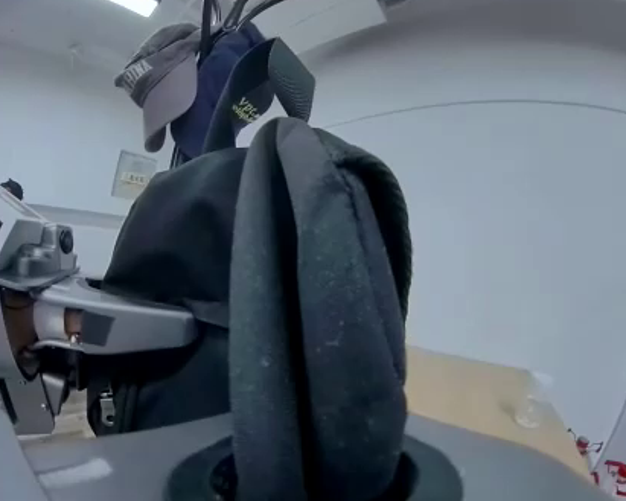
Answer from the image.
Which is closest to the camera between the spot at x=466, y=411 and the spot at x=419, y=119? Reply in plain English.
Answer: Out of the spot at x=466, y=411 and the spot at x=419, y=119, closest to the camera is the spot at x=466, y=411.
Camera distance of the spot at x=520, y=195? Reply in plain English.
Answer: From the look of it, the spot at x=520, y=195 is 86.0 centimeters from the camera.
The spot at x=434, y=375 closer than the spot at x=220, y=101?
Answer: No.
Determine whether the spot at x=366, y=89 or the spot at x=504, y=227 is closer to the camera. Reply in plain English.
Answer: Between the spot at x=366, y=89 and the spot at x=504, y=227, the one more in the foreground is the spot at x=504, y=227.
